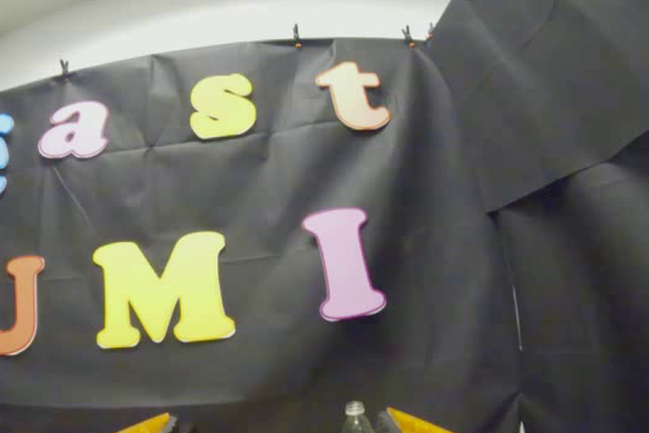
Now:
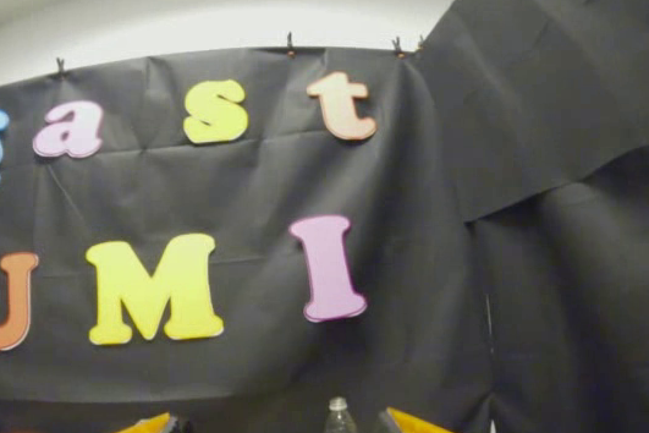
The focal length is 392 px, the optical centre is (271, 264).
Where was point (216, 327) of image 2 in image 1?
[228, 328]
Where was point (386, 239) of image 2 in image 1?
[405, 232]
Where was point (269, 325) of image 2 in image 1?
[283, 326]
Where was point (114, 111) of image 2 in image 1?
[119, 110]
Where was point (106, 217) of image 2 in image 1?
[114, 217]
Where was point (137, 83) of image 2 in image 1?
[142, 81]
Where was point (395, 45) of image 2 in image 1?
[405, 34]
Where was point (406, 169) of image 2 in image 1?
[423, 159]
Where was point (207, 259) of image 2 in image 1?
[217, 258]
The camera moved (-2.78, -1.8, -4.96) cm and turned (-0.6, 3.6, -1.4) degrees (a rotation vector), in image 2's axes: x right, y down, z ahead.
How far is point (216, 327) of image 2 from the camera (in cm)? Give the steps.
Match in image 1: (228, 328)
Lens distortion: too large to triangulate
Depth by eye ≈ 98.3 cm
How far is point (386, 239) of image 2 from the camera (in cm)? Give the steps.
Match in image 1: (405, 232)
Lens distortion: small
Without the rotation = (405, 232) rotated by (0.6, -3.6, 1.4) degrees = (379, 231)
Parallax in y = 231 − 239 = -8 px, too small to triangulate
Depth by eye ≈ 105.7 cm
